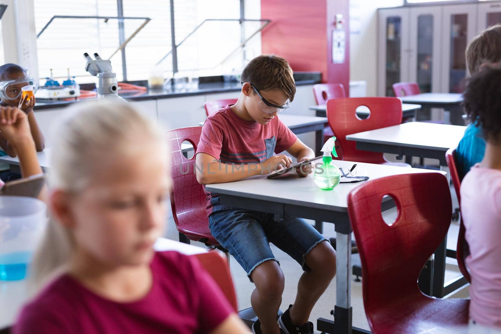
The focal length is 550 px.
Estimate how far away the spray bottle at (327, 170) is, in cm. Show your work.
Opposite edges: (329, 138), (329, 190)
True span: about 17.0 cm
Apparent span = 190 - 138 = 52 px
Distance from the camera = focal length * true span / apparent span = 550 * 17.0 / 52 = 179.8 cm
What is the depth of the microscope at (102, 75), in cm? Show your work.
Opposite edges: (96, 52), (114, 97)
True span: about 21.3 cm
Apparent span = sqrt((114 - 96)^2 + (97 - 52)^2) = 48 px
Distance from the camera = focal length * true span / apparent span = 550 * 21.3 / 48 = 244.1 cm
